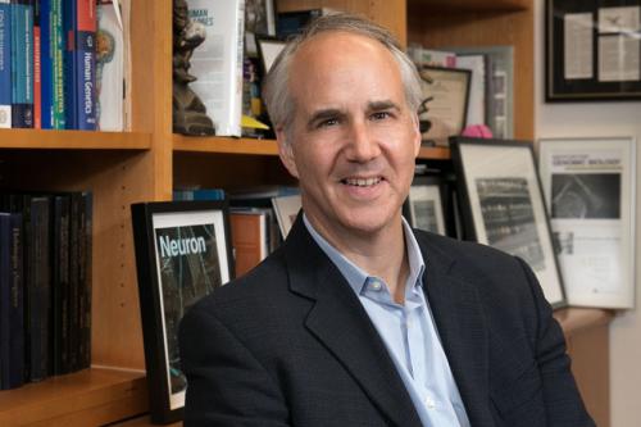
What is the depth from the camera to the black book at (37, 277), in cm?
201.5
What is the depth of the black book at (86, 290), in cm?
209.3
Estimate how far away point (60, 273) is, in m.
2.05
